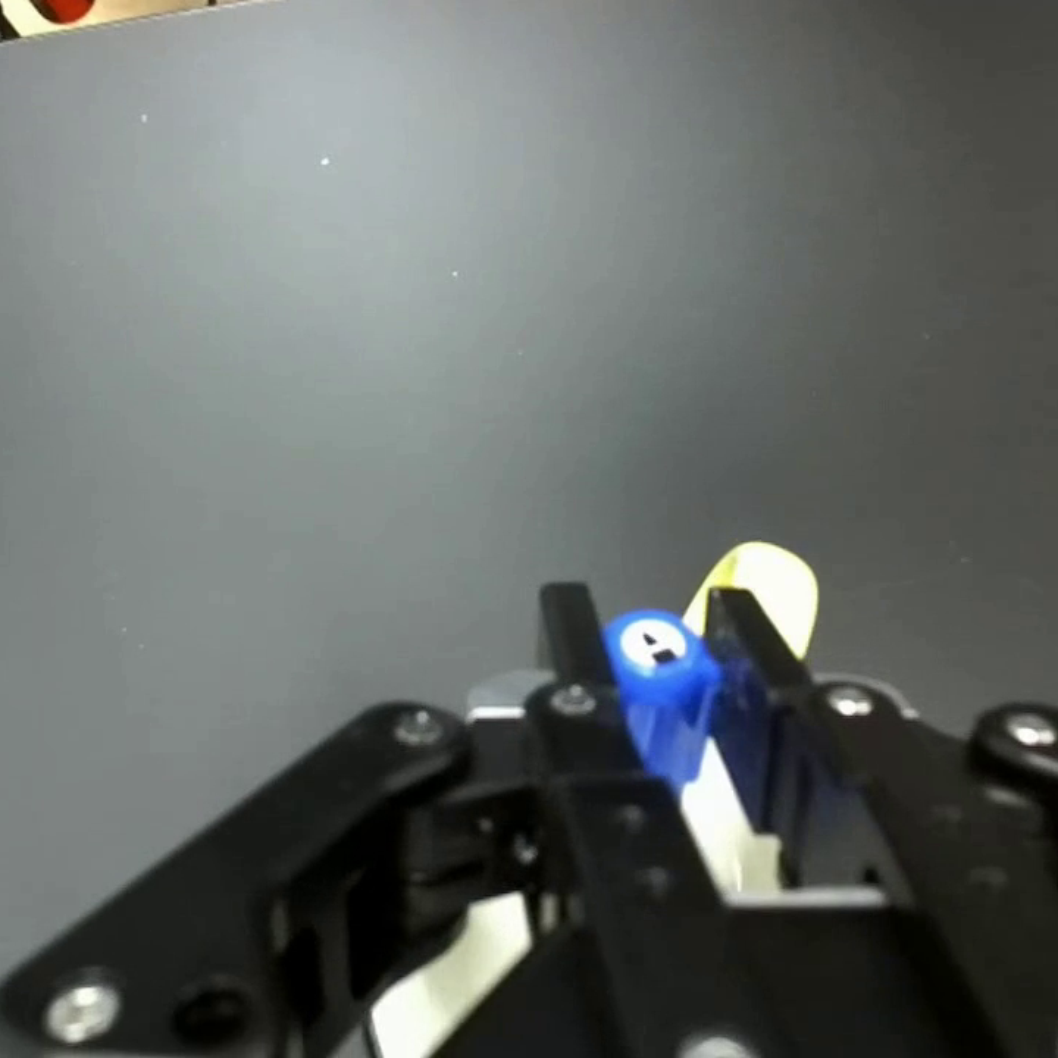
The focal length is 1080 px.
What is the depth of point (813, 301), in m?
0.285
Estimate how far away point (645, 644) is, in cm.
15.3
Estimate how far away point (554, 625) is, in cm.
15.4
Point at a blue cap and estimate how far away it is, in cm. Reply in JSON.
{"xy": [667, 673], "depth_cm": 14.9}
